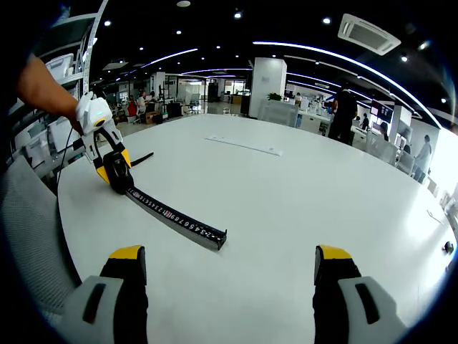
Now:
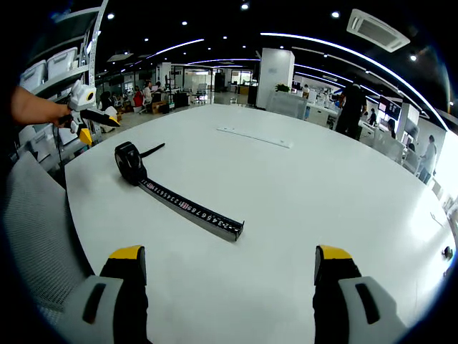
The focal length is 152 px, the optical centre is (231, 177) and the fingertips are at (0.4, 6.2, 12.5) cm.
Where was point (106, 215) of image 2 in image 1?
[94, 222]
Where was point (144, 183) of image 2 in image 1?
[131, 192]
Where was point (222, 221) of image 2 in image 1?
[205, 229]
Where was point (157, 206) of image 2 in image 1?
[143, 215]
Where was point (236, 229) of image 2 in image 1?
[219, 238]
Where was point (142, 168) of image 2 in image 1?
[128, 177]
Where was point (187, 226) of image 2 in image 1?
[170, 234]
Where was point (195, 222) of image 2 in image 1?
[177, 231]
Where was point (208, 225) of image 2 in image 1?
[190, 233]
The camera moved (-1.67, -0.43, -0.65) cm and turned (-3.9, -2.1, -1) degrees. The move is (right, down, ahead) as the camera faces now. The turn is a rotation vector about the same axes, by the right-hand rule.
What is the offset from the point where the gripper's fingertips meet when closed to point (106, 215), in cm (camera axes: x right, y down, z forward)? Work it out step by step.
In image 1: (94, 222)
Lens distortion: too large to triangulate
Estimated depth ≈ 21.1 cm
Right of the camera ≈ -23.7 cm
Down from the camera ≈ 7.2 cm
From the fingertips = (right, down, depth) - fingertips = (-23.7, 7.2, 21.1) - (0.4, 6.2, 12.5) = (-24.1, 1.0, 8.6) cm
Would the fingertips close on that exact spot? no
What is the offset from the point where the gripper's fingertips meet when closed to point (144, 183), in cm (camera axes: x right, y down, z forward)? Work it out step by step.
In image 1: (131, 192)
Lens distortion: too large to triangulate
Estimated depth ≈ 28.2 cm
Right of the camera ≈ -18.1 cm
Down from the camera ≈ 1.3 cm
From the fingertips = (right, down, depth) - fingertips = (-18.1, 1.3, 28.2) - (0.4, 6.2, 12.5) = (-18.5, -4.9, 15.7) cm
Would the fingertips close on that exact spot? no
